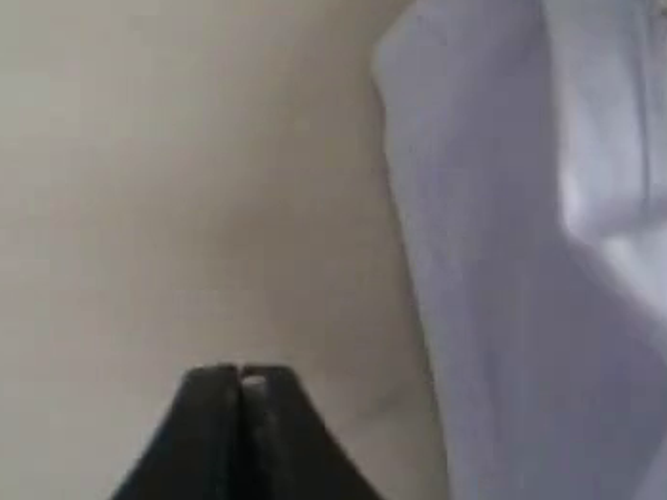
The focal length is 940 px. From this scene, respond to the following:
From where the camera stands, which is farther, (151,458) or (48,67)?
(48,67)

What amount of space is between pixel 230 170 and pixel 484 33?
0.227 ft

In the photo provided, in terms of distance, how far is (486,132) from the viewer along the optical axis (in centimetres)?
22.3

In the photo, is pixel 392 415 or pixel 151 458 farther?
pixel 392 415

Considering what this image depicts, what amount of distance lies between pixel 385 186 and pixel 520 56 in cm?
4.5

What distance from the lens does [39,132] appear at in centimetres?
21.9

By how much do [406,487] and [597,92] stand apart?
0.328ft

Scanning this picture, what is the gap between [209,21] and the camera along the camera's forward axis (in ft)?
0.741

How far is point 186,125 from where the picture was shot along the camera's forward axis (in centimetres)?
22.0

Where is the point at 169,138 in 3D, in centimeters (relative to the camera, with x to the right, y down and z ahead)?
(-3.9, -2.7, 22.0)

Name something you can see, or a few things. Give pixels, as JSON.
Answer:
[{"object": "collar", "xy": [635, 249]}]

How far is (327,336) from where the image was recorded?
0.212 meters

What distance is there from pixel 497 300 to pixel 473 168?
0.031m

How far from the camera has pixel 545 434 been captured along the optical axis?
21.0 cm

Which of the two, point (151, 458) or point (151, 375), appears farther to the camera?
point (151, 375)

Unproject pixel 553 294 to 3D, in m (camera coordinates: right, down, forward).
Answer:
(0.048, 0.010, 0.215)

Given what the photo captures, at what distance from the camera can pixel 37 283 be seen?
212 millimetres

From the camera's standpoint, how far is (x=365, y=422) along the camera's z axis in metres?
0.209
